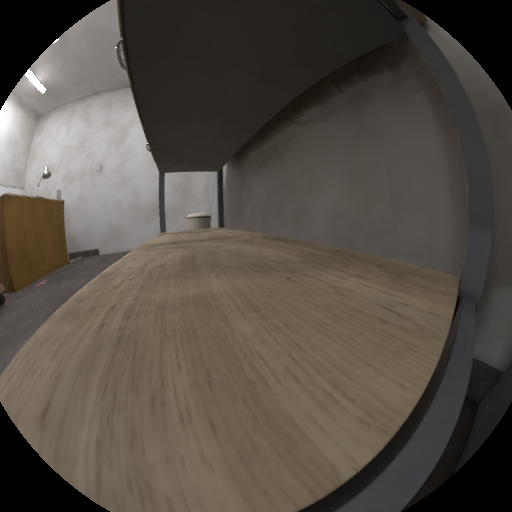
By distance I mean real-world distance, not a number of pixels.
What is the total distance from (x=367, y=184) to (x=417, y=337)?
1.310ft

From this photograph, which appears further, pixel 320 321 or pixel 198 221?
pixel 198 221

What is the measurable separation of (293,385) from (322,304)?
86 millimetres

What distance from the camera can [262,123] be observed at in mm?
564

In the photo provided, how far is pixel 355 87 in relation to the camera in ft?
0.900

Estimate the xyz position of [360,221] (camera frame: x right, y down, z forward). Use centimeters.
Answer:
(26.7, -8.8, 39.5)

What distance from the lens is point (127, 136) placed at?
1.587 metres

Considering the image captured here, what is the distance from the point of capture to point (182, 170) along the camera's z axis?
1.135m

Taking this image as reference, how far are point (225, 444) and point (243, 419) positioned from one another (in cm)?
1.3

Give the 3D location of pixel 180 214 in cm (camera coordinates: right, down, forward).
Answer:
(-100.0, -55.0, 216.6)

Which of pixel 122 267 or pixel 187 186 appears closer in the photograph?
pixel 122 267

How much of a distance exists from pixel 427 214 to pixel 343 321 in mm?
328

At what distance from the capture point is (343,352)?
80 mm

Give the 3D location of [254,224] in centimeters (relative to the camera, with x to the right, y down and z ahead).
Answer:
(-0.9, -18.0, 100.2)

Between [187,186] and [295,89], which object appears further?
[187,186]

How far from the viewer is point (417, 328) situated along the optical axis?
82 mm

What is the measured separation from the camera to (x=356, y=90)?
277 mm

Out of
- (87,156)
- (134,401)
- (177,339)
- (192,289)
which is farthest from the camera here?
(87,156)

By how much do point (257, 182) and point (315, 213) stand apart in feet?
1.572

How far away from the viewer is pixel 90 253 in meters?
1.682

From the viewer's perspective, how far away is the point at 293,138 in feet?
1.885

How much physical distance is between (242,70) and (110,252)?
251.5 cm

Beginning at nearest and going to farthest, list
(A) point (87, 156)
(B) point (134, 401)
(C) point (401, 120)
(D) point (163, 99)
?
(B) point (134, 401) → (C) point (401, 120) → (D) point (163, 99) → (A) point (87, 156)
